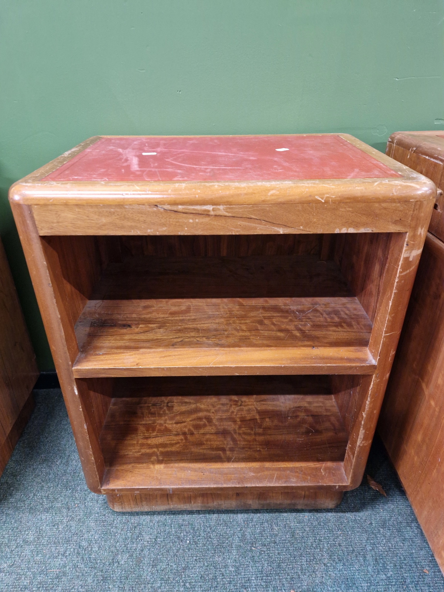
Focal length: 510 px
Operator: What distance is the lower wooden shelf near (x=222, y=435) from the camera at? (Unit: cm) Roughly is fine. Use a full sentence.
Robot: In camera coordinates, the lower wooden shelf near (x=222, y=435) has a depth of 98 centimetres.
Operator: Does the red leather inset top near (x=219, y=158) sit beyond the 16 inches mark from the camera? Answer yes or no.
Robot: yes
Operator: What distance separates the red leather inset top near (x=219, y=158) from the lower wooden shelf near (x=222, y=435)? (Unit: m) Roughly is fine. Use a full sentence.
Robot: The Euclidean distance from the red leather inset top near (x=219, y=158) to the lower wooden shelf near (x=222, y=435) measures 0.52 metres.
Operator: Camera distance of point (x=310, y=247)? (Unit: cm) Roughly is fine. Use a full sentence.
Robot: Point (x=310, y=247) appears at a camera distance of 105 centimetres.
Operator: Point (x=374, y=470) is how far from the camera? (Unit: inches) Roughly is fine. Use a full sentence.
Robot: Point (x=374, y=470) appears at a camera distance of 42 inches.
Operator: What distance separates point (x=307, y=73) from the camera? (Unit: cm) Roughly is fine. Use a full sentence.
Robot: Point (x=307, y=73) is at a depth of 94 centimetres.
